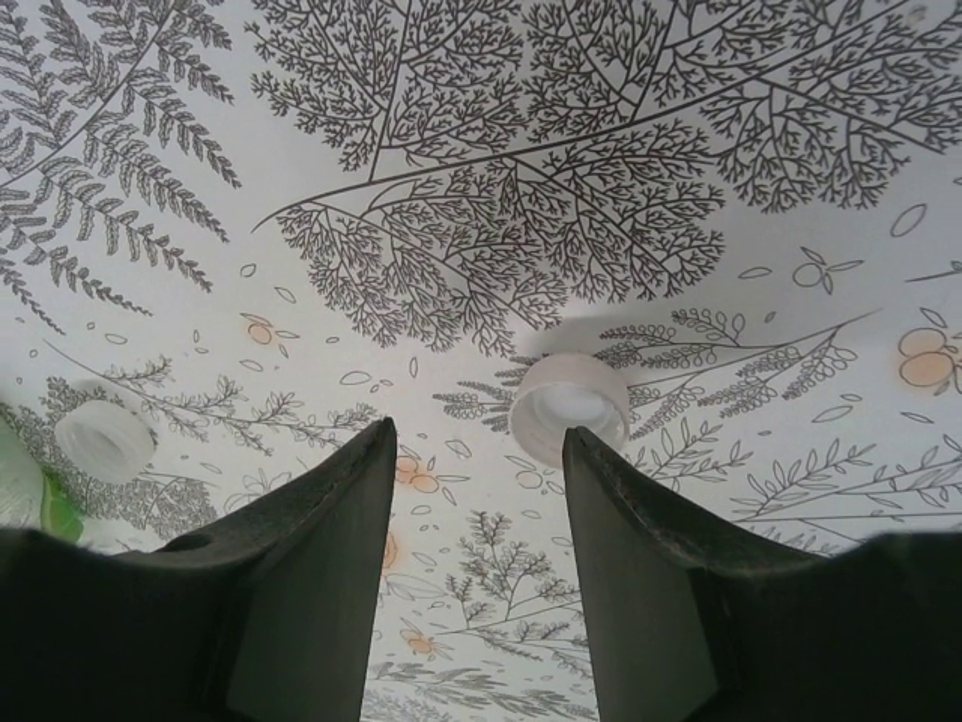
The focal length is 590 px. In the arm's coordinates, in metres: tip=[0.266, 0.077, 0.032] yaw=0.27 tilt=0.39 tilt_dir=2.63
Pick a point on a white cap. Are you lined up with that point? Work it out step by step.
White cap: pixel (570, 403)
Where the gripper would land: (500, 383)
Error right in the image ≈ 0.021 m
Error up in the image ≈ -0.001 m
Image right, in the arm's axes = (cos(yaw), sin(yaw)) = (cos(0.27), sin(0.27)) = (0.964, 0.267)
Image up, in the arm's axes = (-sin(yaw), cos(yaw)) = (-0.267, 0.964)
Move = error right * image right + error up * image up = 0.021 * (0.964, 0.267) + (-0.001) * (-0.267, 0.964) = (0.021, 0.005) m
Goal = tip + move = (0.266, 0.077) + (0.021, 0.005) = (0.287, 0.082) m
Distance to move = sqrt(0.021^2 + 0.005^2) = 0.022 m
Lined up (within 0.02 m)? 0.022 >= 0.02, so no
